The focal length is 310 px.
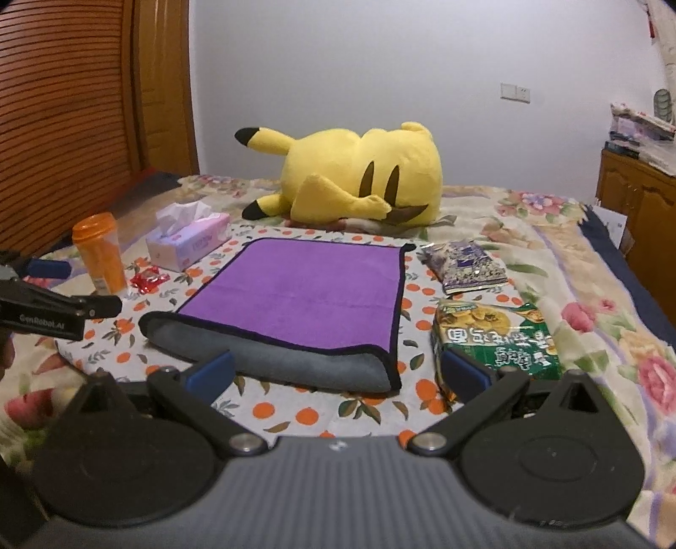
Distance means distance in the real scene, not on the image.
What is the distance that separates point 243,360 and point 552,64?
1.95 m

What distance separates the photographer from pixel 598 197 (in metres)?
1.32

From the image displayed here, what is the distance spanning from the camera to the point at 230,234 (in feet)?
2.07

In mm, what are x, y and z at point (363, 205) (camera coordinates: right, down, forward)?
(50, -151, 640)

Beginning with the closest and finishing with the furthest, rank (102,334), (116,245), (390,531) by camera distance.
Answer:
(390,531) < (102,334) < (116,245)

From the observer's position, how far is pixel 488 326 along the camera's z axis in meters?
0.32

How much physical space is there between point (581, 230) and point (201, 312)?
0.95 metres

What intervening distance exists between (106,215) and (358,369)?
0.44 m

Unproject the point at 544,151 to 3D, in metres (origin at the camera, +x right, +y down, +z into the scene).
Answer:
(1.156, -0.709, 1.381)

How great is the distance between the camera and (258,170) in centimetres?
190.7

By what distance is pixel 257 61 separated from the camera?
60.27 inches

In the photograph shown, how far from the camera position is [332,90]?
1546 millimetres

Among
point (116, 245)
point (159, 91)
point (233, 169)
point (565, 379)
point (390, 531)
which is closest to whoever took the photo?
point (390, 531)

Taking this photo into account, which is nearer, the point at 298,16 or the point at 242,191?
the point at 242,191

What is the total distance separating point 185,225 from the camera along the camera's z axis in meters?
0.53

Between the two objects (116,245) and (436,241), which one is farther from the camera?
(436,241)

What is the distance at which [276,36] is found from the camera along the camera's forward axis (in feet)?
4.67

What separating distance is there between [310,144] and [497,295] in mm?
528

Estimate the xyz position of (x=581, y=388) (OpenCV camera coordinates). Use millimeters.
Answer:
(71, 32, 67)

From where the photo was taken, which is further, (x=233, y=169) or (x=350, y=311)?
(x=233, y=169)

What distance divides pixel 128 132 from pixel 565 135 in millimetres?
2080

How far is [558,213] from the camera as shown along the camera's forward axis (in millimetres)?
776

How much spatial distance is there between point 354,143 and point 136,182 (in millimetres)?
750
